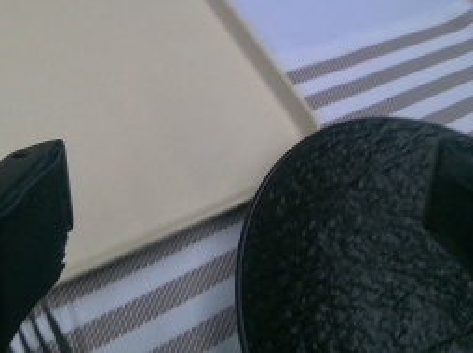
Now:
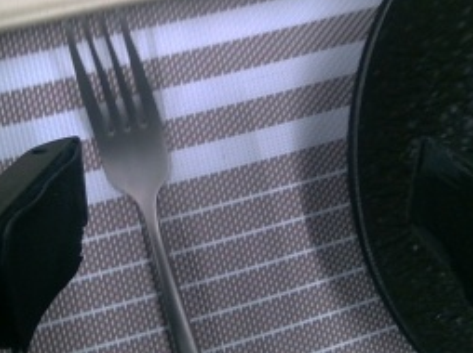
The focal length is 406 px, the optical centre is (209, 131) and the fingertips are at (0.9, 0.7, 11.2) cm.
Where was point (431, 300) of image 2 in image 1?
out of view
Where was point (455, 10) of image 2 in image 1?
[295, 235]
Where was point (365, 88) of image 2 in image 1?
[244, 310]
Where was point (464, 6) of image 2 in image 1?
[300, 230]
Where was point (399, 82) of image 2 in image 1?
[271, 299]
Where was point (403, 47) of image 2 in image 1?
[266, 271]
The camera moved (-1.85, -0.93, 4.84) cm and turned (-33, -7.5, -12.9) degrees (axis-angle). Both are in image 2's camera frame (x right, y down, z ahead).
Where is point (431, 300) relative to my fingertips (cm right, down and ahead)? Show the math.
In image 1: out of view, so can't triangulate
Estimated depth ≈ 14.0 cm
Right of the camera = (x - centre x) * depth / focal length = (431 - 209) * 14.0 / 406 = 7.7 cm
Down from the camera = (y - centre y) * depth / focal length = (300 - 131) * 14.0 / 406 = 5.8 cm
Offset = (right, down, depth) - fingertips = (7.7, 5.8, 14.0) - (0.9, 0.7, 11.2) = (6.8, 5.1, 2.8) cm
Is that point where the fingertips would close? no
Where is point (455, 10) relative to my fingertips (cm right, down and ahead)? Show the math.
In image 1: (295, 235)
Lens distortion: small
Without the rotation = (295, 235) rotated by (33, 7.5, 12.9) degrees = (355, 20)
Parallax in x = 355 - 455 = -100 px
Pixels from centre = 355 - 209 = 146 px
Depth = (focal length * move right - pixels from centre * move ahead) / parallax = (406 * (-1.85) - 146 * 4.84) / (-100) = (-751.1 - 706.64) / (-100) = -1457.74 / (-100) = 14.6 cm
Right of the camera = (x - centre x) * depth / focal length = (455 - 209) * 14.6 / 406 = 8.8 cm
Down from the camera = (y - centre y) * depth / focal length = (10 - 131) * 14.6 / 406 = -4.4 cm
Offset = (right, down, depth) - fingertips = (8.8, -4.4, 14.6) - (0.9, 0.7, 11.2) = (7.9, -5.1, 3.4) cm
Is that point where the fingertips would close? no
